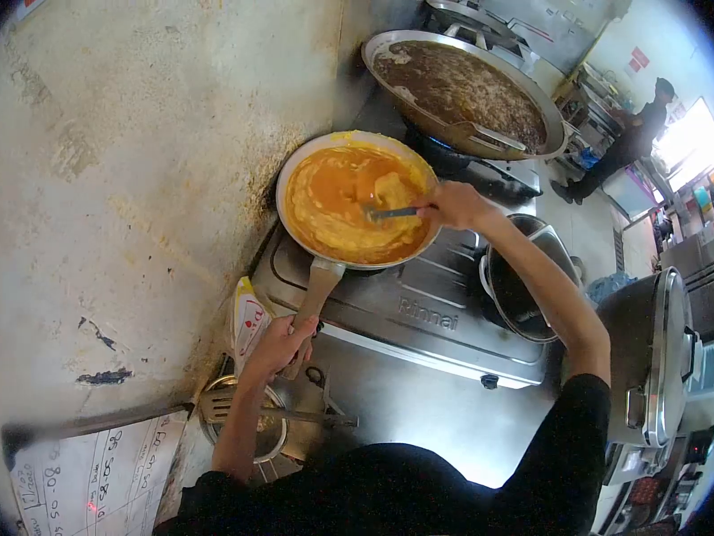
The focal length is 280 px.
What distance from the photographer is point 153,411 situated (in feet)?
0.87

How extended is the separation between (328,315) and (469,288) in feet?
0.97

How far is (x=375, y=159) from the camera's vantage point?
1.808 feet

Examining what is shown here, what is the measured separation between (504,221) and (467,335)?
0.976 ft

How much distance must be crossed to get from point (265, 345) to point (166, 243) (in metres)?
0.18

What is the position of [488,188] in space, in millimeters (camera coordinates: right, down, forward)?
(437, -264, 816)

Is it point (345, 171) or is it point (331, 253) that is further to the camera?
point (345, 171)

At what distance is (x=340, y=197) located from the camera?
506 mm

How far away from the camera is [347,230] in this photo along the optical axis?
0.48 metres

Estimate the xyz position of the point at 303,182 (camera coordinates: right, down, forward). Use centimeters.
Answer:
(-10.1, -16.3, 50.0)

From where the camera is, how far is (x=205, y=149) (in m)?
0.24

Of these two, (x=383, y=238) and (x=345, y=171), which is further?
(x=345, y=171)

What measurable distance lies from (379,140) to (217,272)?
43.0 cm

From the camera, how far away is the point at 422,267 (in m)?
0.55

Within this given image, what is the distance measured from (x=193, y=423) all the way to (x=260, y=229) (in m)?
0.43

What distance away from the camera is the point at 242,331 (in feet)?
1.22

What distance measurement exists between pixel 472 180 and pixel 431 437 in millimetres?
770

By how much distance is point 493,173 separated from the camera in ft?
2.64

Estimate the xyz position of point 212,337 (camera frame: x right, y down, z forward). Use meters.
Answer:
(-0.259, 0.124, 0.435)

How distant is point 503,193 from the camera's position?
2.674 feet
